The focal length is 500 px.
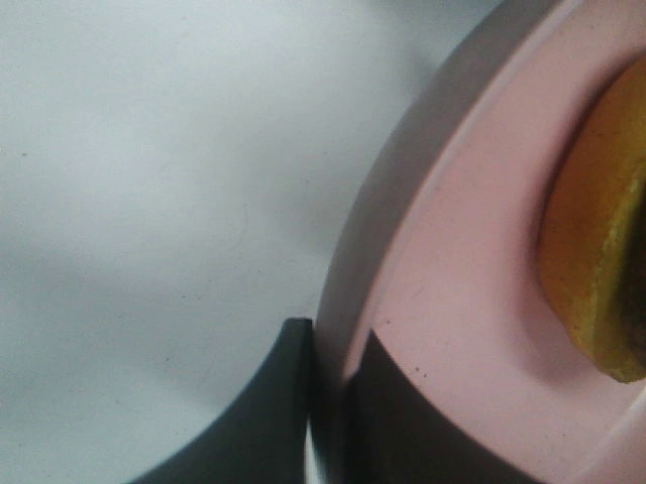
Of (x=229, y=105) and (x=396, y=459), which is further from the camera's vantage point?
(x=229, y=105)

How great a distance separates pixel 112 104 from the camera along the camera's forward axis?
0.620 feet

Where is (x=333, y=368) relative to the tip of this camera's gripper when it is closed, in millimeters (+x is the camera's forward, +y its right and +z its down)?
(-31, 2, -5)

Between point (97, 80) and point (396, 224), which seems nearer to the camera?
point (396, 224)

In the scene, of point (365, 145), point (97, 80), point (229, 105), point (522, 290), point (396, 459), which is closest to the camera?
point (396, 459)

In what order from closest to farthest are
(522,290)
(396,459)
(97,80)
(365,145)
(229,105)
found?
(396,459) → (522,290) → (97,80) → (229,105) → (365,145)

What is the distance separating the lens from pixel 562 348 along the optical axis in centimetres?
14.9

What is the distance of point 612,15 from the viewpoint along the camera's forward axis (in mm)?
109

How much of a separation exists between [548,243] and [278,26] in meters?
0.140

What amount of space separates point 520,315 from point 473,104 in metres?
0.085

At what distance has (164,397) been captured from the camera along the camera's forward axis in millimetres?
247

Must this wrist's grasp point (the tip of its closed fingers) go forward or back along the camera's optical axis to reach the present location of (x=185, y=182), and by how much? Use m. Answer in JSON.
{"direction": "forward", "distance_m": 0.093}

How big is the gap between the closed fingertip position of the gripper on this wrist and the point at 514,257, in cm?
5.5

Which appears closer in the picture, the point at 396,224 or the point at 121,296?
the point at 396,224

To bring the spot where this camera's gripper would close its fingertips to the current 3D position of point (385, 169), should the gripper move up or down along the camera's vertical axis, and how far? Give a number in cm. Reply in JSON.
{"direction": "up", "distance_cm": 4.0}

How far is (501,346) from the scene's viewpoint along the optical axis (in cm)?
13.9

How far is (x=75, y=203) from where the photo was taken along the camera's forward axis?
0.641 ft

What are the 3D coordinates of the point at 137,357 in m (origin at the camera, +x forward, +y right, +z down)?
(0.232, -0.085, 0.062)

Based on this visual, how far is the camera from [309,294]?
271mm

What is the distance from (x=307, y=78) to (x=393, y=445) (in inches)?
7.23

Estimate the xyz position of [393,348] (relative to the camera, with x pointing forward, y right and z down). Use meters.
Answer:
(0.117, 0.016, 0.029)

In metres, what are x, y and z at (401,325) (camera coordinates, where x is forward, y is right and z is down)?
(0.116, 0.018, 0.024)

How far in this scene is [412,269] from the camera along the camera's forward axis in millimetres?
113

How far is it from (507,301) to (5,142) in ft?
0.564

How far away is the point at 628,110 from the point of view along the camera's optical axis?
11.7 cm

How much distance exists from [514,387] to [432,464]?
0.093m

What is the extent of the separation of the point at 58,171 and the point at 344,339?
0.150m
